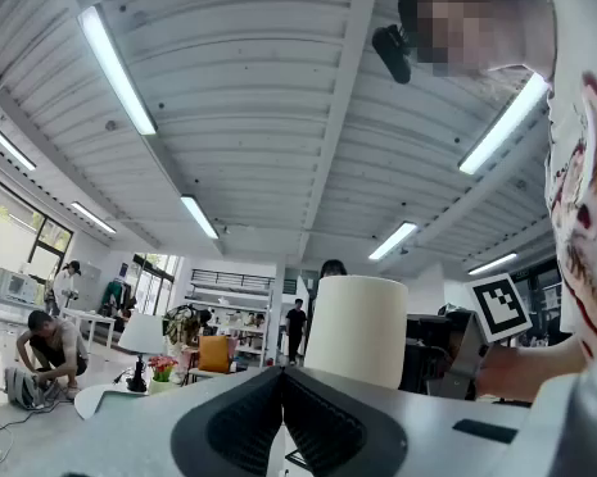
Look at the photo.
Operator: For point (428, 271) and point (295, 130), which is farther from the camera?
Robot: point (428, 271)
Operator: Between point (202, 99) and point (225, 273), how much farther out is the latter?
Robot: ~362 cm
Operator: Can you measure point (308, 162) to point (295, 130)?
Robot: ~45 cm
